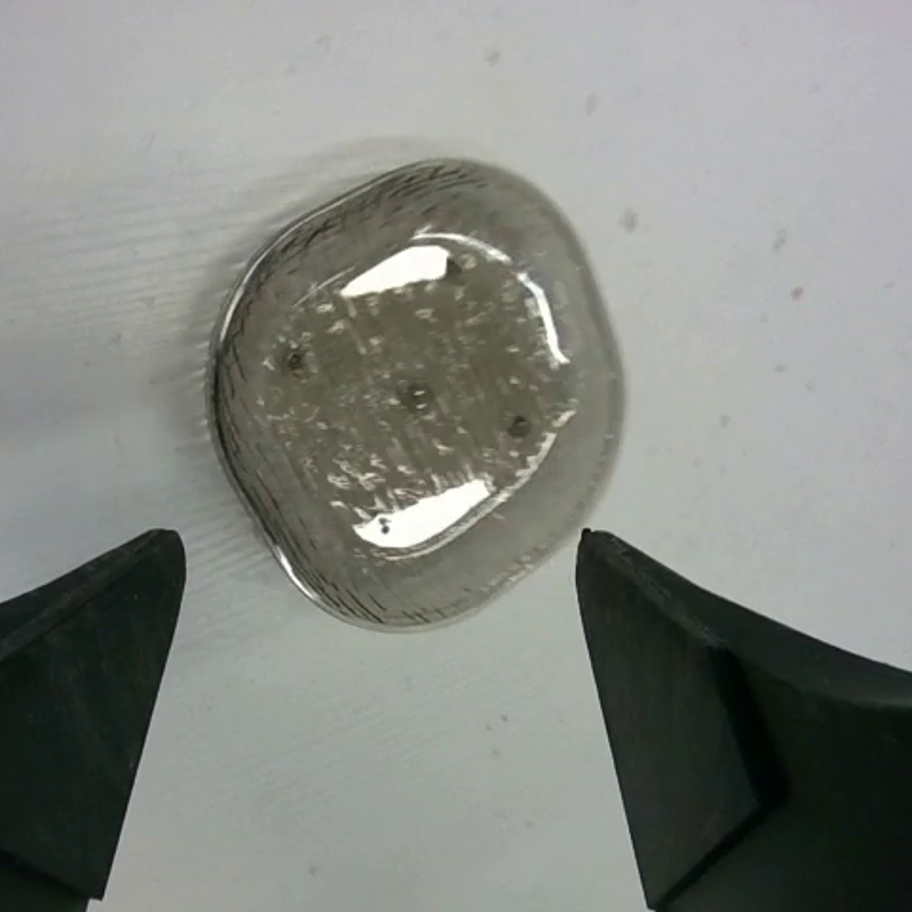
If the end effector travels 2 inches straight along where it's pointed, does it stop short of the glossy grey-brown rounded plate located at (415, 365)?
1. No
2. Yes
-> 2
